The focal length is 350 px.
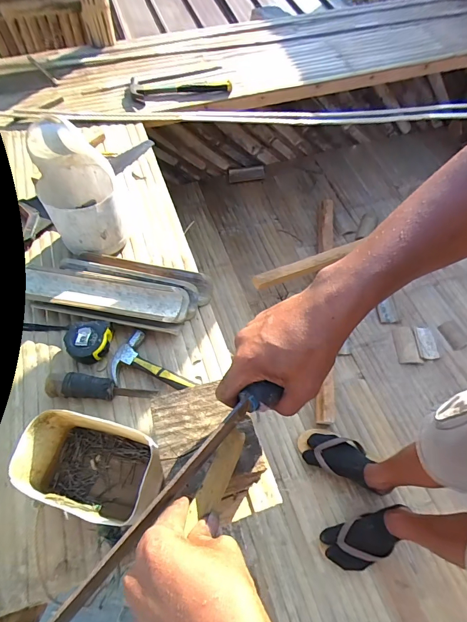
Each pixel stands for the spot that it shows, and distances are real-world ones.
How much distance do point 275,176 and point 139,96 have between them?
704 millimetres

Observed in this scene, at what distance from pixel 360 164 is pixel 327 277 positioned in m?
1.624

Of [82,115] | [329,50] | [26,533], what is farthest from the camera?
[329,50]

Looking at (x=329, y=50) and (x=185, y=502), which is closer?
(x=185, y=502)

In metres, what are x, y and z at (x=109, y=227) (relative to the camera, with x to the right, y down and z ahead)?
(-0.261, -0.175, 0.747)

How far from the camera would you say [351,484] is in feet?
3.247

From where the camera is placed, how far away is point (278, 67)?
1.265 m

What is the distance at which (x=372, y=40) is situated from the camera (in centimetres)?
135.7

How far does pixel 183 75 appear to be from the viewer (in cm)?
124.5

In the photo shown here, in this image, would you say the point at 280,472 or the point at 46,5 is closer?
the point at 280,472

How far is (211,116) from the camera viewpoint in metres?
1.117

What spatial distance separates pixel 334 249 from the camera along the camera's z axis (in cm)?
131.4

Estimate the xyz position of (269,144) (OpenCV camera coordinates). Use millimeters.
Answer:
(161, -750, 1603)

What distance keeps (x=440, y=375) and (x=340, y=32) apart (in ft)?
4.367

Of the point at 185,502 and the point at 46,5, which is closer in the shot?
the point at 185,502

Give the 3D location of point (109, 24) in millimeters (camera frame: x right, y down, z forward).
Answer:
(-447, -1031, 1276)

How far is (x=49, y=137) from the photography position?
2.118ft

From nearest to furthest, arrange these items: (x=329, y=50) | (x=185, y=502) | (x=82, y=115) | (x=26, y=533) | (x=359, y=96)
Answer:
1. (x=185, y=502)
2. (x=26, y=533)
3. (x=82, y=115)
4. (x=329, y=50)
5. (x=359, y=96)

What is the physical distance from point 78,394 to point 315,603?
77.1 centimetres

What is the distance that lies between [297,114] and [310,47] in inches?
16.21

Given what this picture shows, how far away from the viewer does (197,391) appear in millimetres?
387

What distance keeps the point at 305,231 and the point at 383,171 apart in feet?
1.801

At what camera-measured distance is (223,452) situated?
325mm
